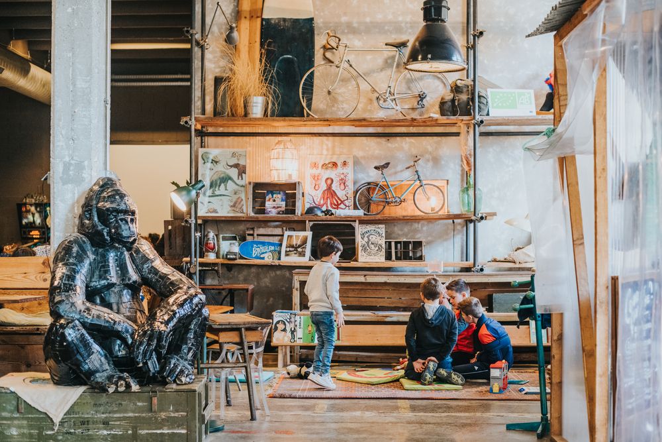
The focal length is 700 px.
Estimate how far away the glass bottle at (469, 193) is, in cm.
731.6
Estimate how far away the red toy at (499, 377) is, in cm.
575.0
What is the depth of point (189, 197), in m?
5.254
